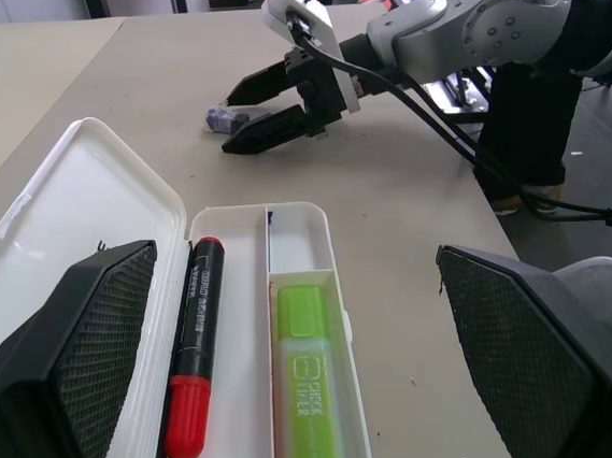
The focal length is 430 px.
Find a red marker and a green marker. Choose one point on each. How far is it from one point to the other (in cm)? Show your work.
Red marker: at (189, 384), depth ≈ 18.6 cm
Green marker: at (309, 439), depth ≈ 17.3 cm
Gap in the image plane ≈ 5.4 cm
Depth gap = 18.6 - 17.3 = 1.3 cm
Distance = √(gap in the image plane² + depth gap²) = √(5.4² + 1.3²) = 5.6 cm
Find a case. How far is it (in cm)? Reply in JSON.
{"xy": [91, 197], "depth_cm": 21.7}
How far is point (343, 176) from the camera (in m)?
0.33
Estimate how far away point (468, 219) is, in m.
0.28
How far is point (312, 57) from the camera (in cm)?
30.5
